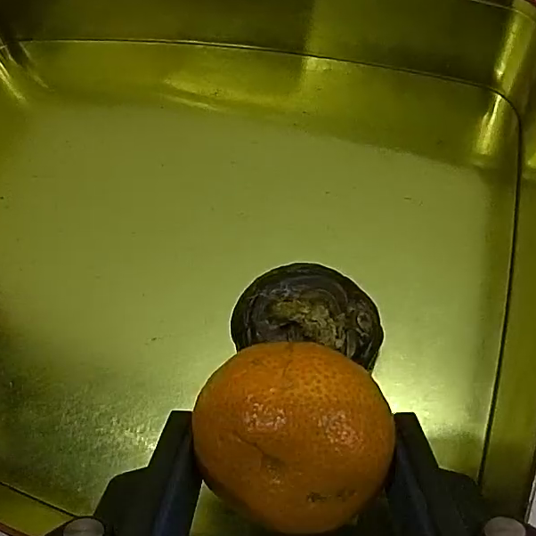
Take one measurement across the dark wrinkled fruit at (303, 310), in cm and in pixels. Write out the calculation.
True span ≈ 3.6 cm
Edges: (238, 300), (380, 323)
Span in pixels = √((380 - 238)² + (323 - 300)²) = 144 px
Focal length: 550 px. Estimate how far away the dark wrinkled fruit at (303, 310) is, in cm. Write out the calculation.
Distance from the camera = focal length × true span / span in pixels = 550 × 3.6 / 144 = 13.8 cm
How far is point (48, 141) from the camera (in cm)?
19.5
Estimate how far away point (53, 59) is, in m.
0.212
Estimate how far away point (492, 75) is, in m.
0.174
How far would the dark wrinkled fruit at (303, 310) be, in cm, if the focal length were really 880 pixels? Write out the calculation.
Distance from the camera = focal length × true span / span in pixels = 880 × 3.6 / 144 = 22.0 cm
